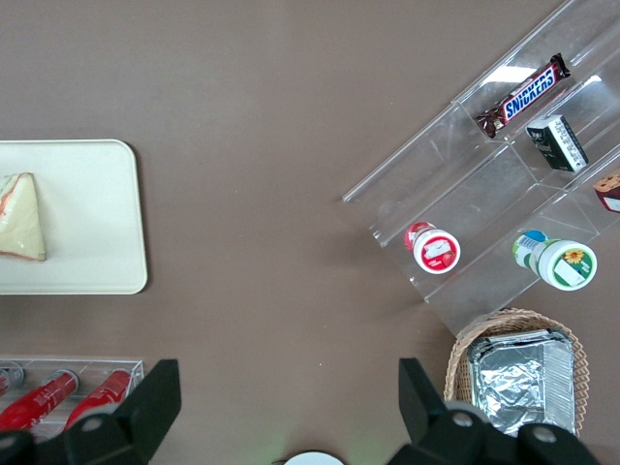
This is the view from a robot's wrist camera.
Operator: Is there a cream tray in view? Reply YES or NO.
Robot: YES
